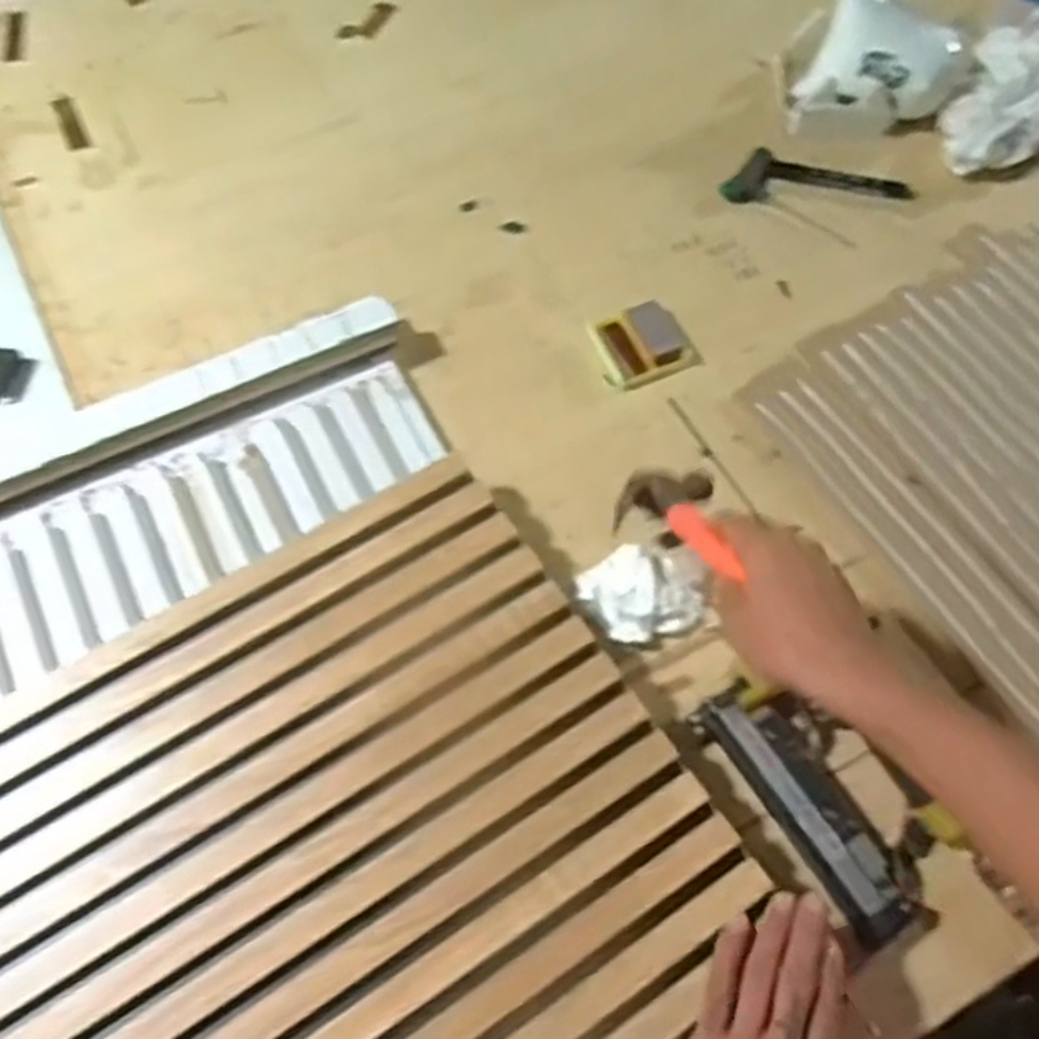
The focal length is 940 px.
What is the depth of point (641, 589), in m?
0.655
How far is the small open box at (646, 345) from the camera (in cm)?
77.7
